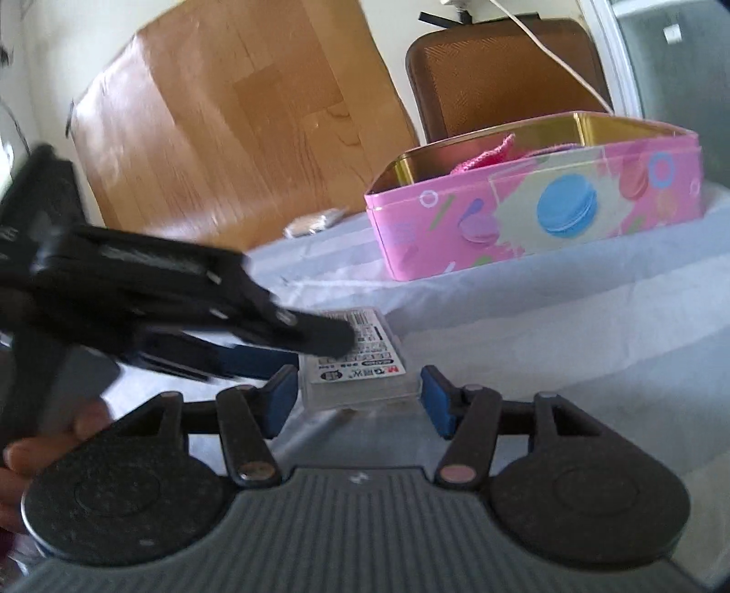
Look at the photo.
<question>Which of the two, point (263, 198) or point (625, 335), is further from the camera?</question>
<answer>Point (263, 198)</answer>
<question>Where in the image can you see the tin?</question>
<answer>(539, 219)</answer>
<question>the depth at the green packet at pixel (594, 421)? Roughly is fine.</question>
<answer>Not in frame</answer>
<question>Which is closest to the camera between point (367, 225) and point (195, 259)?</question>
<answer>Point (195, 259)</answer>
<question>distance point (367, 43) and the wood-grain board at pixel (237, 119)
Roughly is fine.</question>
<answer>10 inches</answer>
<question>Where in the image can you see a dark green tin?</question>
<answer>Not in the image</answer>
